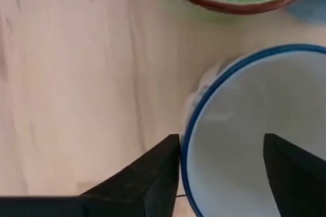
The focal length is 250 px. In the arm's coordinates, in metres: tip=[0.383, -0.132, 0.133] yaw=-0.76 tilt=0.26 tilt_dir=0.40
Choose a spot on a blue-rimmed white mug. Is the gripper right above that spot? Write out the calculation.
Blue-rimmed white mug: at (311, 114)
Where the gripper would land: (197, 102)
Error right in the image ≈ 0.050 m
Error up in the image ≈ 0.009 m (measured parallel to the ground, though from here the point appears below the landing spot)
Image right, in the arm's axes = (cos(yaw), sin(yaw)) = (cos(-0.76), sin(-0.76)) = (0.725, -0.689)
Image up, in the arm's axes = (-sin(yaw), cos(yaw)) = (0.689, 0.725)
Move = error right × image right + error up × image up = 0.050 × (0.725, -0.689) + 0.009 × (0.689, 0.725) = (0.042, -0.028) m
Goal = tip + move = (0.383, -0.132) + (0.042, -0.028) = (0.425, -0.160) m
Distance to move = √(0.042² + (-0.028)²) = 0.050 m
Lined up (within 0.02 m)? 0.050 ≥ 0.02, so no
